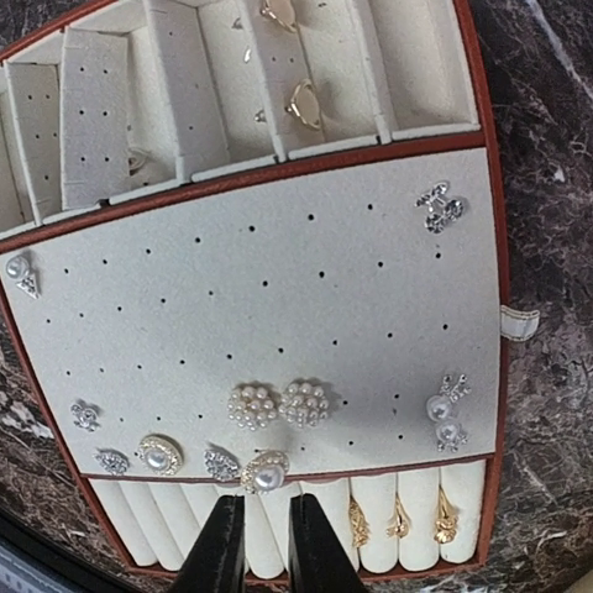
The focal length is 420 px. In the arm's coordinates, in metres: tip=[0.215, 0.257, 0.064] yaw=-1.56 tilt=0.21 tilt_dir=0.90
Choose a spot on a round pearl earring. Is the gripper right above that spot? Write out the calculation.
Round pearl earring: at (266, 470)
Where the gripper would land: (277, 464)
Error right in the picture ≈ -0.003 m
Error up in the picture ≈ -0.001 m
Picture right, in the arm's axes = (cos(yaw), sin(yaw)) = (cos(-1.56), sin(-1.56)) = (0.011, -1.000)
Picture up, in the arm's axes = (-sin(yaw), cos(yaw)) = (1.000, 0.011)
Move = error right × picture right + error up × picture up = -0.003 × (0.011, -1.000) + (-0.001) × (1.000, 0.011) = (-0.001, 0.003) m
Target = tip + move = (0.215, 0.257) + (-0.001, 0.003) = (0.214, 0.260) m
Length of the move = √((-0.001)² + 0.003²) = 0.003 m
Lined up (within 0.02 m)? 0.003 < 0.02, so yes
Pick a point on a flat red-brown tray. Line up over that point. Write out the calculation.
Flat red-brown tray: at (496, 310)
Where the gripper would land: (277, 464)
Error right in the picture ≈ 0.054 m
Error up in the picture ≈ 0.045 m
Picture right, in the arm's axes = (cos(yaw), sin(yaw)) = (cos(-1.56), sin(-1.56)) = (0.011, -1.000)
Picture up, in the arm's axes = (-sin(yaw), cos(yaw)) = (1.000, 0.011)
Move = error right × picture right + error up × picture up = 0.054 × (0.011, -1.000) + 0.045 × (1.000, 0.011) = (0.046, -0.054) m
Target = tip + move = (0.215, 0.257) + (0.046, -0.054) = (0.261, 0.203) m
Length of the move = √(0.046² + (-0.054)²) = 0.071 m
Lined up before moving (within 0.02 m)? 0.071 ≥ 0.02, so no
